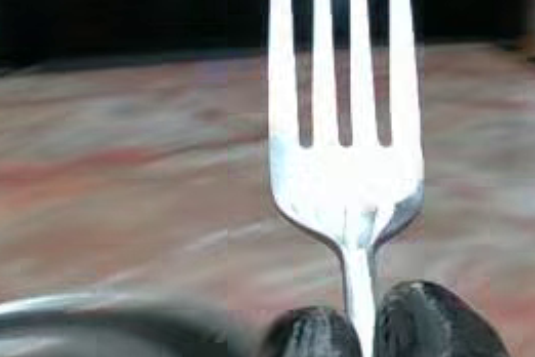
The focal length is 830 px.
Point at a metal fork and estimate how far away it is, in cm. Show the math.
Position in the image: (349, 193)
Endpoints: (280, 209), (419, 201)
Span in pixels = √((419 - 280)² + (209 - 201)²) = 139 px
Actual span ≈ 2.1 cm
Depth = focal length × actual span / span in pixels = 830 × 2.1 / 139 = 12.5 cm
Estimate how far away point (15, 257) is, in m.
0.473
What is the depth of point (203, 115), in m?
0.765
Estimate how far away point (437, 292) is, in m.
0.095
